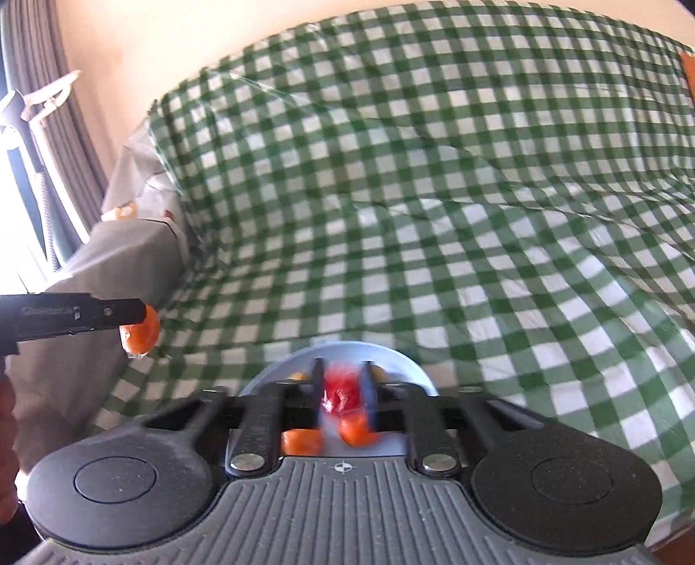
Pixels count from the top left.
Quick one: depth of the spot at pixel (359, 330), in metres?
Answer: approximately 0.398 m
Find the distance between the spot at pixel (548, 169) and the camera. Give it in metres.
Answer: approximately 0.532 m
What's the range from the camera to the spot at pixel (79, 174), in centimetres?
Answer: approximately 77.0 cm
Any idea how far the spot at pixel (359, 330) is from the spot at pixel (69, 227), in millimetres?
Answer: approximately 937 mm
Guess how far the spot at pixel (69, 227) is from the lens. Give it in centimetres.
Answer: approximately 71.4 cm
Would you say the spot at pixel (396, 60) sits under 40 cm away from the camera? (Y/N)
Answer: N
